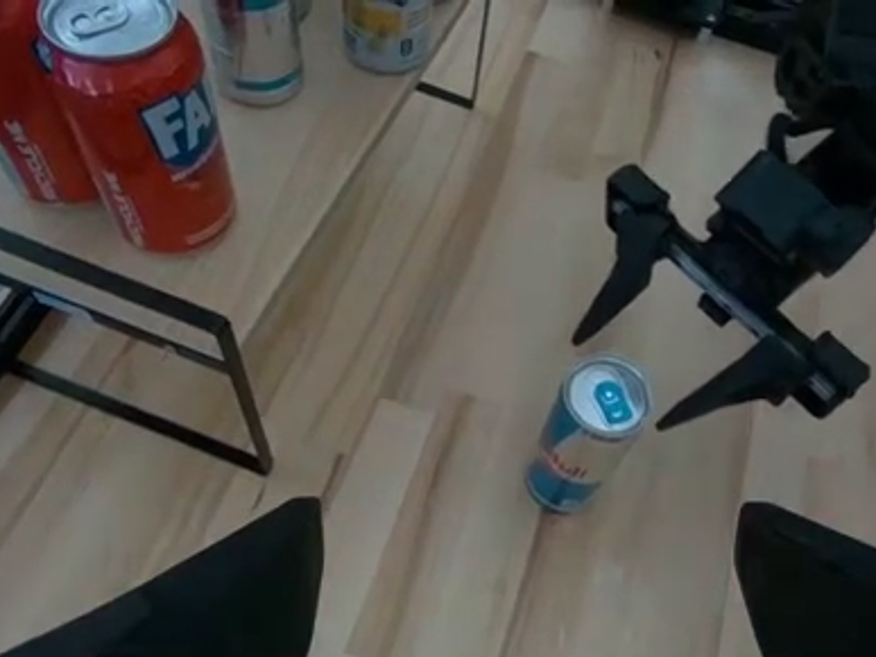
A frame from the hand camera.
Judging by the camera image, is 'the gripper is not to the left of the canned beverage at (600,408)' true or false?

False

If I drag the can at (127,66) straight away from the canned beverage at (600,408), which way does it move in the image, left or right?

Left

